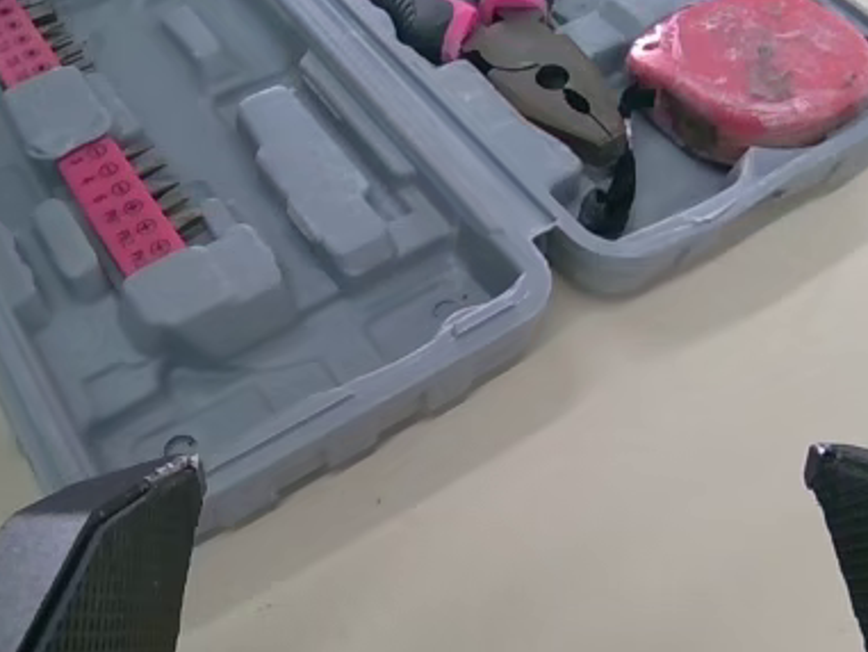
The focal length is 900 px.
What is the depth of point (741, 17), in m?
0.25
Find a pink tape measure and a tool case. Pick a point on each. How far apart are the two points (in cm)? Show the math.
Pink tape measure: at (759, 55), depth: about 24.2 cm
Tool case: at (374, 288), depth: about 21.7 cm
Gap across the image: about 12.2 cm
Depth gap = 24.2 - 21.7 = 2.5 cm
Distance = sqrt(gap across the image^2 + depth gap^2) = sqrt(12.2^2 + 2.5^2) = 12.5 cm
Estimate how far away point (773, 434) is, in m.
0.20
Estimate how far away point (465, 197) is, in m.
0.22
